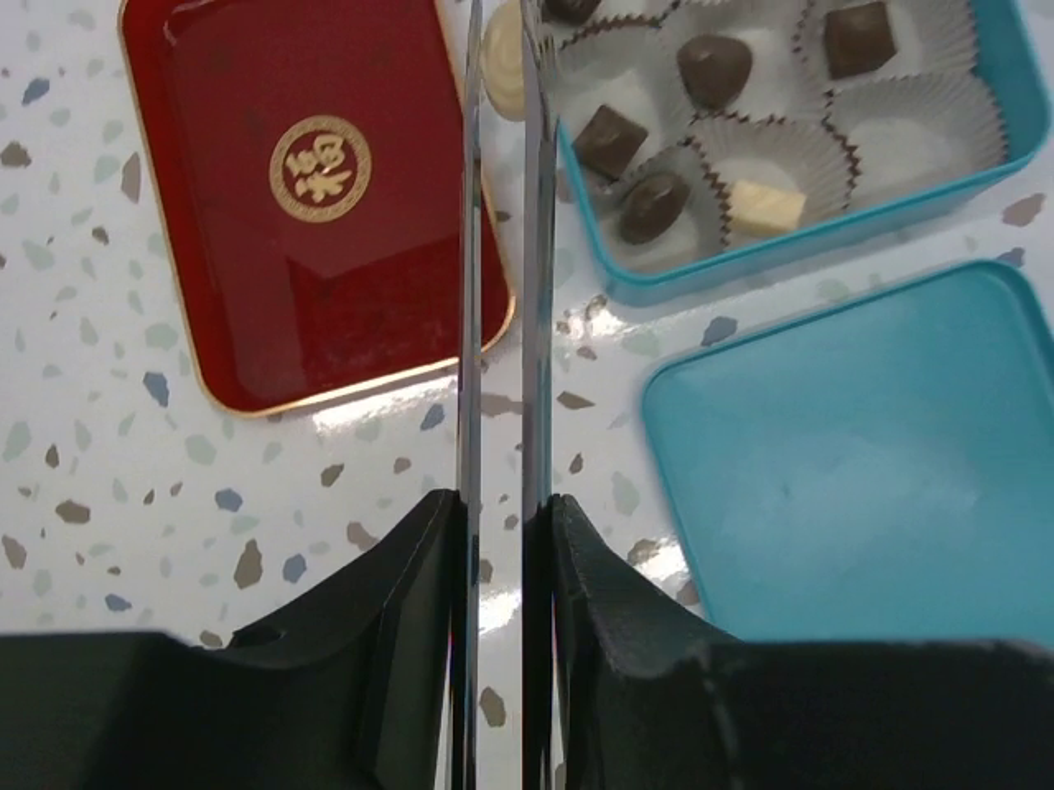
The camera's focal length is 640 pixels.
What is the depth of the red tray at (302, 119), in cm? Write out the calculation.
Real size ≈ 15.8 cm
Opposite edges: (163, 214), (462, 148)
Apparent size = √((462 - 163)² + (214 - 148)²) = 306 px
Depth = focal length × real size / apparent size = 640 × 15.8 / 306 = 33.0 cm
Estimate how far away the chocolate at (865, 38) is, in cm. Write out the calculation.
Real size ≈ 3.0 cm
Opposite edges: (825, 47), (891, 33)
Apparent size = √((891 - 825)² + (47 - 33)²) = 67 px
Depth = focal length × real size / apparent size = 640 × 3.0 / 67 = 28.7 cm
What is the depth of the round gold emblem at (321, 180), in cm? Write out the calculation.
Real size ≈ 5.6 cm
Opposite edges: (321, 116), (321, 221)
Apparent size = 221 - 116 = 105 px
Depth = focal length × real size / apparent size = 640 × 5.6 / 105 = 34.1 cm
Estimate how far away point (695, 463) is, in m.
0.311
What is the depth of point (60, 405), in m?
0.353
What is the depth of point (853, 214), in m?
0.250
